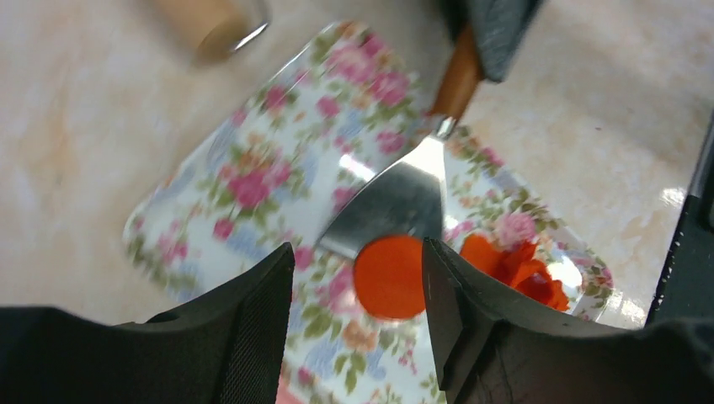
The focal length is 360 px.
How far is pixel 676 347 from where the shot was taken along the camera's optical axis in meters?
0.036

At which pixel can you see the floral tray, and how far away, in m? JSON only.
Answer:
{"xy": [252, 185], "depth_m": 0.241}

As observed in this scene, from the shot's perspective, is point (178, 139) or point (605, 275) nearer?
point (178, 139)

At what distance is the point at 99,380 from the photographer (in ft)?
0.136

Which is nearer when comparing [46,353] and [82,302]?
[46,353]

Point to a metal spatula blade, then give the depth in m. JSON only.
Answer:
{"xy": [396, 202], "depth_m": 0.249}

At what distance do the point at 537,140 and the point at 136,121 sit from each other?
29.7cm

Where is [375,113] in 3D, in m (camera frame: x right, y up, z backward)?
(0.009, 0.065, -0.266)

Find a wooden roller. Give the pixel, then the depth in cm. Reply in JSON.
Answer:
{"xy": [210, 18], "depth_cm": 21.3}

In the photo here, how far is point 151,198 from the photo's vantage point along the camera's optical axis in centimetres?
22.9

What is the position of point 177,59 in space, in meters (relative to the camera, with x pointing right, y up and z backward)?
(-0.124, 0.095, -0.241)

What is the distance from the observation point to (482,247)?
274 millimetres

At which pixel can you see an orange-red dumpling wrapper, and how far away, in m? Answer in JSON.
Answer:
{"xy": [389, 276], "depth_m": 0.249}

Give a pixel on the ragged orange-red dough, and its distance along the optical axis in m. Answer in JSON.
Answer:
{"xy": [514, 265], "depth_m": 0.268}

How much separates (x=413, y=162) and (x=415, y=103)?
54 mm

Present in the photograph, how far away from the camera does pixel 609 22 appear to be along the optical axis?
33.0 centimetres

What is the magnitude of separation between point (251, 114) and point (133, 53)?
0.276 ft

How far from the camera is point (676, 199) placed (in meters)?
0.328

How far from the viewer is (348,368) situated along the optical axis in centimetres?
24.4

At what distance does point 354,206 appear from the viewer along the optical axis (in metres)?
0.247

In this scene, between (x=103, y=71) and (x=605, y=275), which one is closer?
(x=103, y=71)

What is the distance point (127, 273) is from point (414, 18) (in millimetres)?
271
